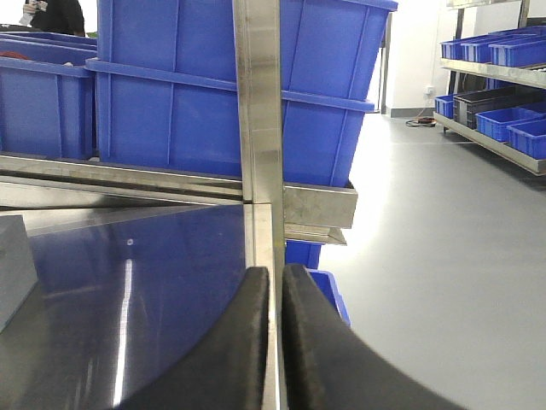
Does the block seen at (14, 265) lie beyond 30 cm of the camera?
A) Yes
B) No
A

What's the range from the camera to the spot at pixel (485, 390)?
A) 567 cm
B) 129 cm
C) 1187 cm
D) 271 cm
B

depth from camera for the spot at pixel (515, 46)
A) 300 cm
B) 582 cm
A

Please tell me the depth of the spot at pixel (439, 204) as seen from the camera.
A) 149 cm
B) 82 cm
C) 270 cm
C

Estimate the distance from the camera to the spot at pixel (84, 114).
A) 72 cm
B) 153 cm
A

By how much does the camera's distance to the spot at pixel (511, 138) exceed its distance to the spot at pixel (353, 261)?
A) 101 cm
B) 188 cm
A

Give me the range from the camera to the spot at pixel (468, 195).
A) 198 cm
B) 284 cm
B

